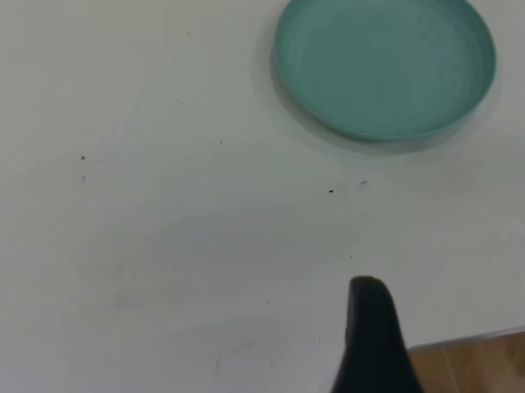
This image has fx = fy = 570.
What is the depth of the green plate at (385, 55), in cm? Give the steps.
True size ~ 19.8 cm
Edge pixels: (275, 45), (495, 63)
Size in pixels = sqrt((495 - 275)**2 + (63 - 45)**2) = 221 px
Depth = focal length * true size / size in pixels = 570 * 19.8 / 221 = 51.1 cm
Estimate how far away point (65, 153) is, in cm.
48.5
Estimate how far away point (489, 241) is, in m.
0.454
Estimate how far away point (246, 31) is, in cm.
54.8
